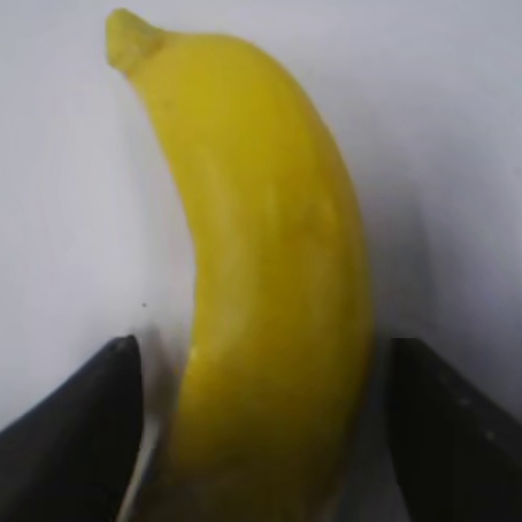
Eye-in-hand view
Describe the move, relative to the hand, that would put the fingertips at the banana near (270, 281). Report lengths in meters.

0.00 m right; 0.03 m up; 0.02 m back

